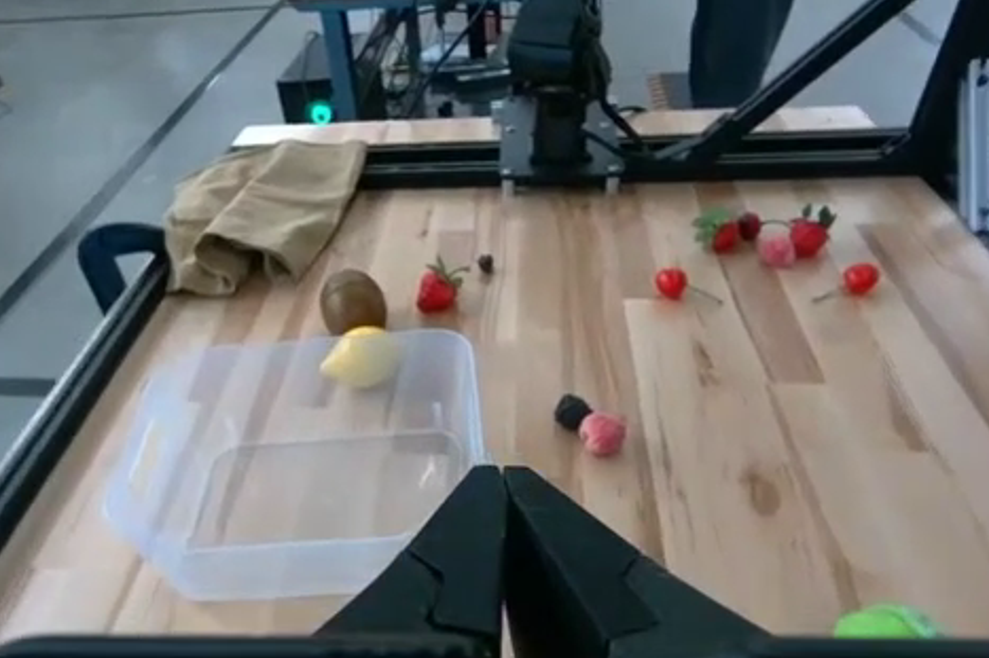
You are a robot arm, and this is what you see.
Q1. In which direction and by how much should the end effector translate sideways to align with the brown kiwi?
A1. Left by 0.087m

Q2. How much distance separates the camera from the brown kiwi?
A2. Approximately 0.535m

